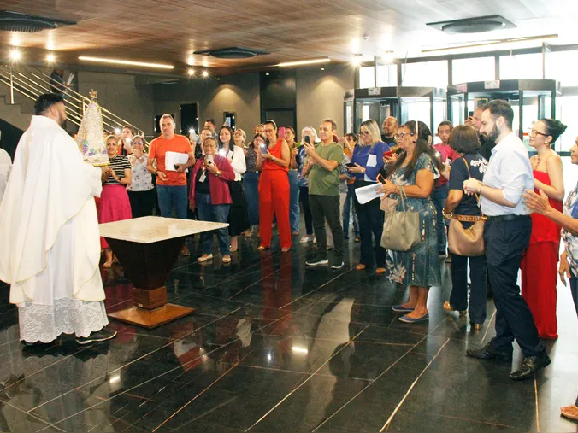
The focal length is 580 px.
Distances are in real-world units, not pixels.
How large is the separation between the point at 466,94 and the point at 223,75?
283 inches

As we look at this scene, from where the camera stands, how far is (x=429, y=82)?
1329cm

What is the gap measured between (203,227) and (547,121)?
2643 mm

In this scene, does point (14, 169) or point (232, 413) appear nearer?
point (232, 413)

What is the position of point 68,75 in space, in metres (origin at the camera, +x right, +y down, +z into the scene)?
(-5.00, -3.21, 13.15)

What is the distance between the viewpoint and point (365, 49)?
36.4ft

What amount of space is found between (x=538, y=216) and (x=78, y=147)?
3314 mm

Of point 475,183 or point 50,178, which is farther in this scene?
point 50,178

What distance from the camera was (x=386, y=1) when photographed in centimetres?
695

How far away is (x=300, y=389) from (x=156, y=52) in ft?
29.4

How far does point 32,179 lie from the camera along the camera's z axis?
3904mm

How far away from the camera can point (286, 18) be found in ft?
26.0

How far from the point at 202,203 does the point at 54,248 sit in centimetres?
289

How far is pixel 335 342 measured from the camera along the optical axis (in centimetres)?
410

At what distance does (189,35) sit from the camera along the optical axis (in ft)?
29.9

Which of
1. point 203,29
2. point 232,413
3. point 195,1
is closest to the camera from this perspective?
point 232,413

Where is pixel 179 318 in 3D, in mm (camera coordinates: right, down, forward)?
(-895, 836, 4700)

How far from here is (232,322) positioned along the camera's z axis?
4588 millimetres

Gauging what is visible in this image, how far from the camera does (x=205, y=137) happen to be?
24.0ft

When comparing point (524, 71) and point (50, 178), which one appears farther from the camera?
point (524, 71)

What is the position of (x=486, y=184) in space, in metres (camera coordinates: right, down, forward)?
(1.16, -0.19, 3.36)

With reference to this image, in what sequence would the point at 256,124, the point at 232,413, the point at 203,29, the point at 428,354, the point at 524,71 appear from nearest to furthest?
the point at 232,413
the point at 428,354
the point at 203,29
the point at 524,71
the point at 256,124

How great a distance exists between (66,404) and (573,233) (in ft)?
9.19
